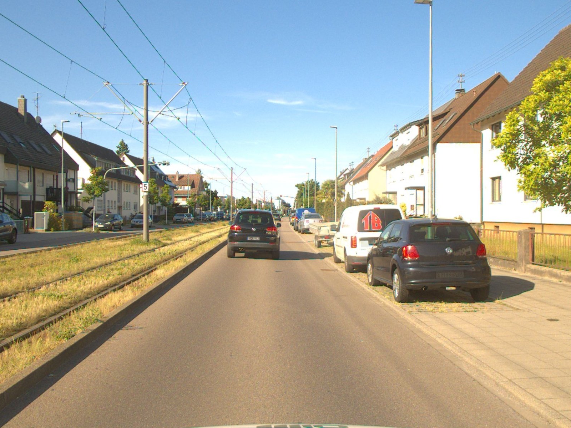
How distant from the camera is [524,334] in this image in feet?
24.4

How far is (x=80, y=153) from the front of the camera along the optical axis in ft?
244

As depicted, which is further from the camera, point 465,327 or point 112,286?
point 112,286

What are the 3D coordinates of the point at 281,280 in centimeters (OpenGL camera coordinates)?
(-10, -153, -1395)

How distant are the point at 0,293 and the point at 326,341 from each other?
6.39 metres

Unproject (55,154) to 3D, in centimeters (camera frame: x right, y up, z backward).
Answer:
(-2521, 625, -6248)

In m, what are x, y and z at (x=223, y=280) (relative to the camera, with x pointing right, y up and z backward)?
(-1.47, -1.50, -13.50)

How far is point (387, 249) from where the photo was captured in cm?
1140

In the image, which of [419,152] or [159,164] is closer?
[419,152]

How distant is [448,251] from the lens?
999 cm

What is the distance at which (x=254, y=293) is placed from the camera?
11.6 metres

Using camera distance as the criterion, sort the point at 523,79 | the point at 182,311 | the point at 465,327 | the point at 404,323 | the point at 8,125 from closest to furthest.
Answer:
the point at 465,327, the point at 404,323, the point at 182,311, the point at 523,79, the point at 8,125

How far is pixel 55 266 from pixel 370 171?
57.6 m

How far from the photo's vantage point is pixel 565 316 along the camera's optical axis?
27.9ft

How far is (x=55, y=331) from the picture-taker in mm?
6585

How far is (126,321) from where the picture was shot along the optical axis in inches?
325

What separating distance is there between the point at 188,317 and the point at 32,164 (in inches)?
1938

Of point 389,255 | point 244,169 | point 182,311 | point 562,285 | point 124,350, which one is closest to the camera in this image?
point 124,350

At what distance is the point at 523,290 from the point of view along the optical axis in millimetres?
11147

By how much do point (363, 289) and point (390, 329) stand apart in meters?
4.64

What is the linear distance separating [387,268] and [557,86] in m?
5.31

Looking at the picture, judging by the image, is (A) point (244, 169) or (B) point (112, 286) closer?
(B) point (112, 286)

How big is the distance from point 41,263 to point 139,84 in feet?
37.6
